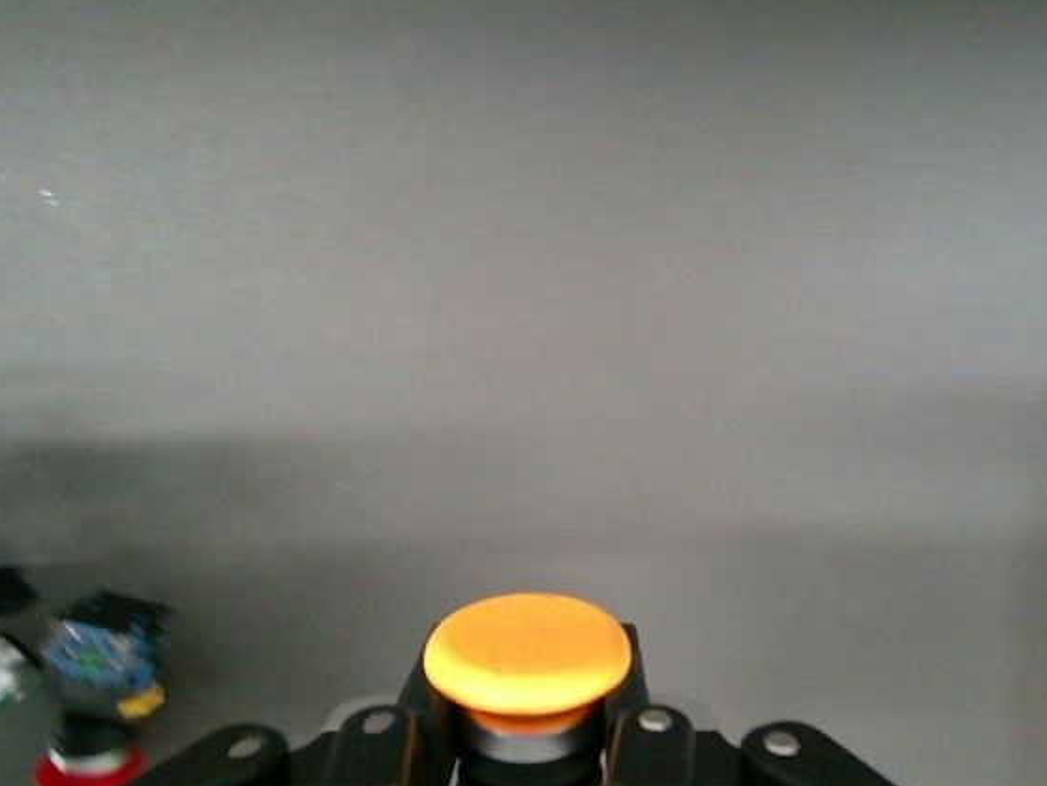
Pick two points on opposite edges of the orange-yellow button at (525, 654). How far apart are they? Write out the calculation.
True size ~ 4.0 cm
Edge pixels: (424, 654), (631, 654)
Size in the image = 631 - 424 = 207 px
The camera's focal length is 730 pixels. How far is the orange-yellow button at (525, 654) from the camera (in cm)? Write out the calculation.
Depth = focal length * true size / size in the image = 730 * 4.0 / 207 = 14.1 cm
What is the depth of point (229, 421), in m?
0.301
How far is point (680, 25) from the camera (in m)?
0.265
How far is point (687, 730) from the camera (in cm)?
11.6
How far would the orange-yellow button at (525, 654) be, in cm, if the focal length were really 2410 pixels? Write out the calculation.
Depth = focal length * true size / size in the image = 2410 * 4.0 / 207 = 46.6 cm
